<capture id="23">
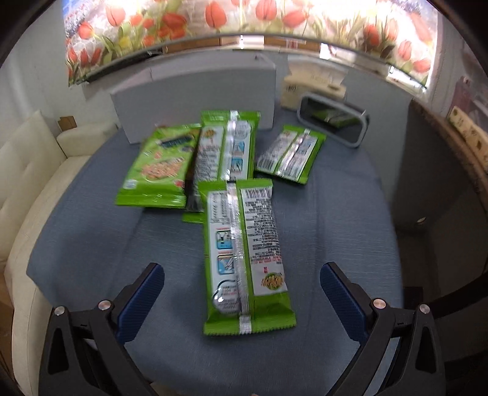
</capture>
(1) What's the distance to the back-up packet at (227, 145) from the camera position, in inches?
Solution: 8.3
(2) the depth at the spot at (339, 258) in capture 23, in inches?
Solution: 6.8
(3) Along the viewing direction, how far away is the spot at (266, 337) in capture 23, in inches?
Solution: 5.3
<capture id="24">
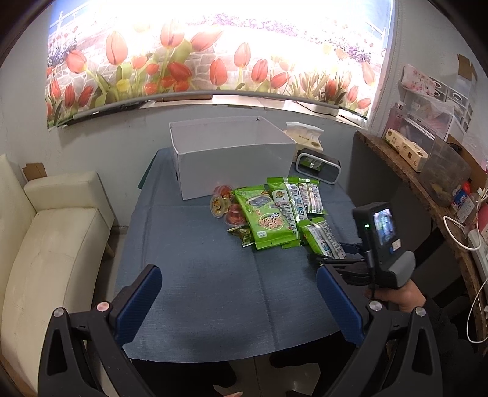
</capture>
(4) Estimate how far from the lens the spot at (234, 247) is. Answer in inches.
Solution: 13.5
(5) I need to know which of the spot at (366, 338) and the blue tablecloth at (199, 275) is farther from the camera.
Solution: blue tablecloth at (199, 275)
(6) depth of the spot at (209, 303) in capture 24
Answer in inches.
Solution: 10.4
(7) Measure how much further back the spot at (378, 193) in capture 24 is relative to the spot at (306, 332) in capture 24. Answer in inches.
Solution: 32.1
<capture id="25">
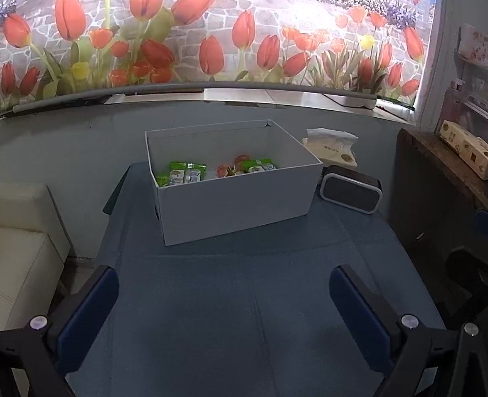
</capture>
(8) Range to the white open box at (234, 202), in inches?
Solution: 16.0
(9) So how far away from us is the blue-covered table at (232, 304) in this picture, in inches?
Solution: 13.3
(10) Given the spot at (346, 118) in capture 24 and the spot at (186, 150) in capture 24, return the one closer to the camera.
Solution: spot at (186, 150) in capture 24
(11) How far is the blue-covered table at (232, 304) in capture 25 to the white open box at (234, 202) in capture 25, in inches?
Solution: 6.3
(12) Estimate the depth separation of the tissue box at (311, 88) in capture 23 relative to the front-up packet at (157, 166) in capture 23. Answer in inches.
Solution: 4.5
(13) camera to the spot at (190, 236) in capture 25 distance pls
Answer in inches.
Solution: 16.3
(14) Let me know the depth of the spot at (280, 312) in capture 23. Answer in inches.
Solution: 5.5
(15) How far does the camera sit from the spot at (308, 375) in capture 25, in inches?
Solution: 10.2
